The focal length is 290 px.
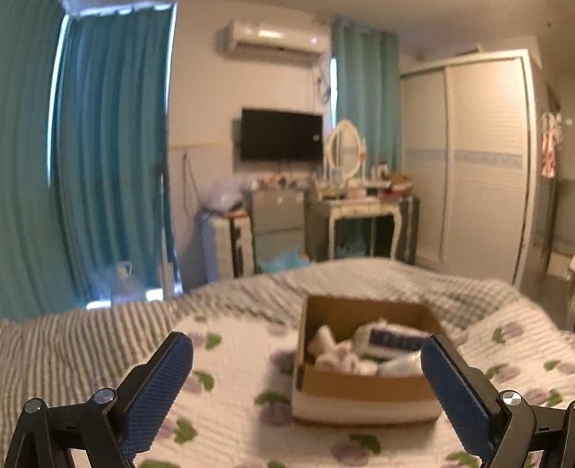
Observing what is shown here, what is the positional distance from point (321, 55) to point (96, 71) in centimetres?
191.6

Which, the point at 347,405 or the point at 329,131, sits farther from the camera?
the point at 329,131

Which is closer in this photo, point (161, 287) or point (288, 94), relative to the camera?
point (161, 287)

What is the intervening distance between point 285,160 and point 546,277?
292.6cm

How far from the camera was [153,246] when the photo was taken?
6.689 feet

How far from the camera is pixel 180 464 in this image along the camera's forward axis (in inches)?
8.84

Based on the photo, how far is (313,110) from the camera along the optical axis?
237.7cm

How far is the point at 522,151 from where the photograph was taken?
158.8 cm

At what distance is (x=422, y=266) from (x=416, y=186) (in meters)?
0.804

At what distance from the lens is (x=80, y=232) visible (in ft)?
5.725

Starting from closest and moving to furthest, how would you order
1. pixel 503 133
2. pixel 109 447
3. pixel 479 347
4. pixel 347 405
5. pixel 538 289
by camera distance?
pixel 109 447
pixel 347 405
pixel 479 347
pixel 503 133
pixel 538 289

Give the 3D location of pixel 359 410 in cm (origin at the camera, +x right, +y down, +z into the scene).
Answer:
(8.4, 20.8, 29.0)

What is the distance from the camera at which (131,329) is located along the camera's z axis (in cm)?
42.7

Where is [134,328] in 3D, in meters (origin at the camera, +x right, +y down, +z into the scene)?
(-0.270, 0.159, 0.435)

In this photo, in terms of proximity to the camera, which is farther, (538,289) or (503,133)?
(538,289)

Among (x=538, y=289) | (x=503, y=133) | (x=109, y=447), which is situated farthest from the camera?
(x=538, y=289)

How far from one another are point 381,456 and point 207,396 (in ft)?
0.818

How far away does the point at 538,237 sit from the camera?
1814 millimetres

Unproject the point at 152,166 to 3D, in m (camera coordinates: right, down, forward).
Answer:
(-1.018, -0.521, 1.983)

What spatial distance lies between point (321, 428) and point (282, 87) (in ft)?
7.966

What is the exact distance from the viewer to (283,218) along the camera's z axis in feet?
6.753

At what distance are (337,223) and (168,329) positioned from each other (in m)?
2.093

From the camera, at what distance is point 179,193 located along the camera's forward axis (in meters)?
2.052
